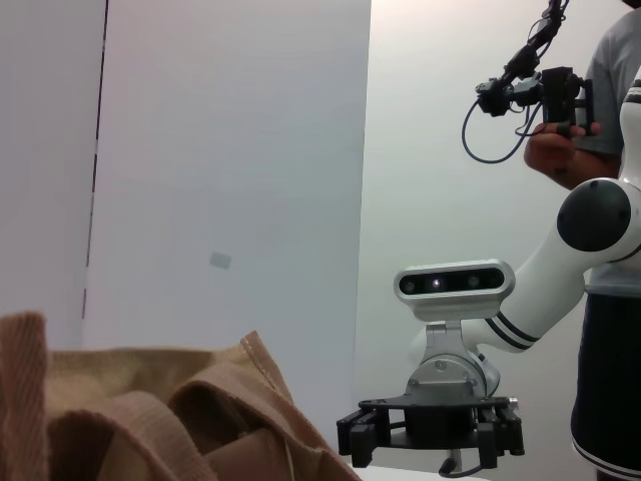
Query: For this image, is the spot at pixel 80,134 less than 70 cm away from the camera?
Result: Nope
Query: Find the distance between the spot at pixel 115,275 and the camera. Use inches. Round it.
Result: Depth: 36 in.
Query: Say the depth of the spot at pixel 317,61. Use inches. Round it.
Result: Close to 36 in.
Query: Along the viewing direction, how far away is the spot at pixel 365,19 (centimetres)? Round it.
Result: 90 cm from the camera.
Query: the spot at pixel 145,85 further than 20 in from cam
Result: Yep
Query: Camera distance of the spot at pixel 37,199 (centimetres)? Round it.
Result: I'd estimate 81 cm.
